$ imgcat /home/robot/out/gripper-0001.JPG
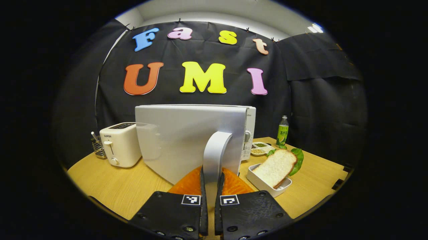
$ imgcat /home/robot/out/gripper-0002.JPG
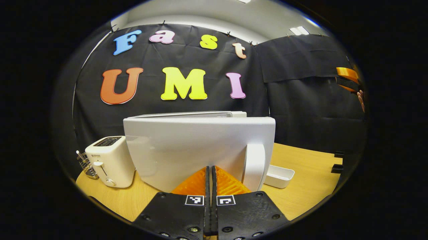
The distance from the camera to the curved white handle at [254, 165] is 0.107 m.
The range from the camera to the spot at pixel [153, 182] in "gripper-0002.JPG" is 0.203 m.
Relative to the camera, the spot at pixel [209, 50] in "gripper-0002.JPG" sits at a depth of 0.775 m.
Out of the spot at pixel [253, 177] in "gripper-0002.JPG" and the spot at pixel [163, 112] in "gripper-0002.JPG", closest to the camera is the spot at pixel [253, 177] in "gripper-0002.JPG".
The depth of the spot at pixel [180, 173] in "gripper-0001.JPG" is 0.172 m.
